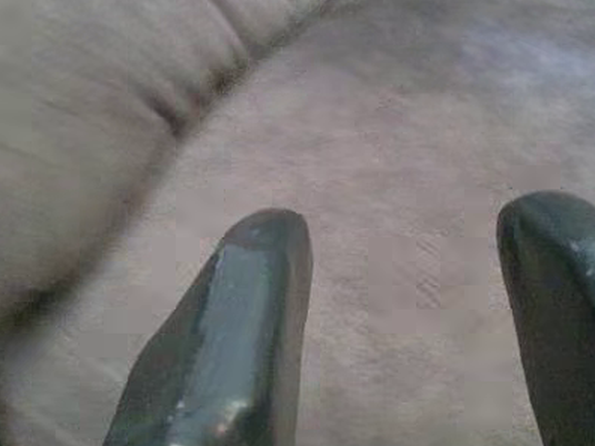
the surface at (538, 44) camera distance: 0.38 meters
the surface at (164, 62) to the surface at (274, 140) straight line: 0.07 meters
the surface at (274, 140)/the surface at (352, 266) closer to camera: the surface at (352, 266)
